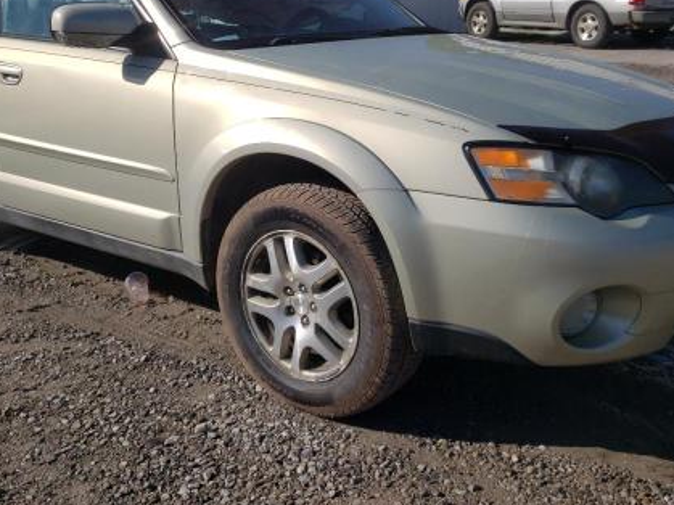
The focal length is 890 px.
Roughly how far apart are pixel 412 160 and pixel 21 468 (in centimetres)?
152

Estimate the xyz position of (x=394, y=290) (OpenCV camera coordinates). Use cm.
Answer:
(18, 11, 273)

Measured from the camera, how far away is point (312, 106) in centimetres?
286

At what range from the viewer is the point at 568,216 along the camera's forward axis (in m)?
2.51

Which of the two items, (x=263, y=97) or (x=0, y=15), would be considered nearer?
(x=263, y=97)

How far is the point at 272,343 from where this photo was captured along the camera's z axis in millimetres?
3123

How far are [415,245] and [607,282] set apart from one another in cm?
55

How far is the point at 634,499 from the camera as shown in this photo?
2.59 m

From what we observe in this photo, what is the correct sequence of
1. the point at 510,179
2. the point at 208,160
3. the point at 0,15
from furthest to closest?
the point at 0,15 > the point at 208,160 > the point at 510,179

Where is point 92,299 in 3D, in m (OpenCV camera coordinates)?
(-1.14, 0.22, 4.09)

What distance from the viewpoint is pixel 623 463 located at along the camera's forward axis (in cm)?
278

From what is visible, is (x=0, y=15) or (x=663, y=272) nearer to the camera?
(x=663, y=272)

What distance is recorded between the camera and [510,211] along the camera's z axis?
8.27 feet

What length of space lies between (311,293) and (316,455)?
521 mm

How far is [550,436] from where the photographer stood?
2950 millimetres

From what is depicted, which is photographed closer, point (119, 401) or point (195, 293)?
point (119, 401)

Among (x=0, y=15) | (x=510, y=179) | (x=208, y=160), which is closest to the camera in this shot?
(x=510, y=179)

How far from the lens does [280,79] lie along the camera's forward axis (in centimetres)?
298

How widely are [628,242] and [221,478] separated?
137 cm

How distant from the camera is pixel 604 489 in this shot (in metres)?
2.64

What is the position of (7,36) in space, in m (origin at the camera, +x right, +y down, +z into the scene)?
(-1.47, -0.96, 3.85)

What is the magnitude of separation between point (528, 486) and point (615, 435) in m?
0.45

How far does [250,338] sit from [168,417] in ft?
1.30
